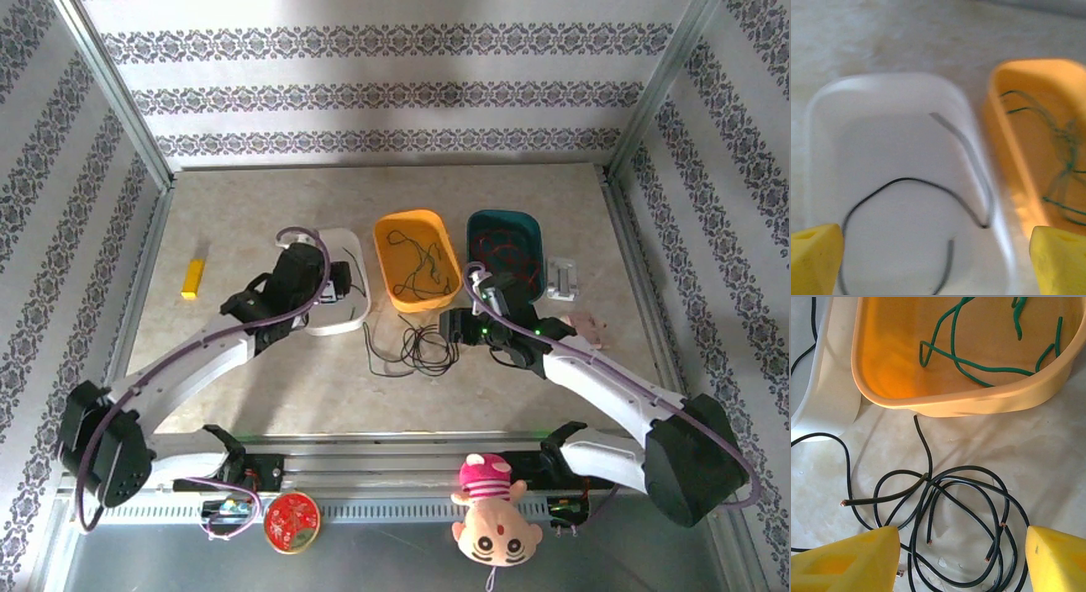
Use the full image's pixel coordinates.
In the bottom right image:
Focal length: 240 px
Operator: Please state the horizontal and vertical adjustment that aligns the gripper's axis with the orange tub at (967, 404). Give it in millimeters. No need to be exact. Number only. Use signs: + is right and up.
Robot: +4, +31
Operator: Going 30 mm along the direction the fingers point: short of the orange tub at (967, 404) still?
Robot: Yes.
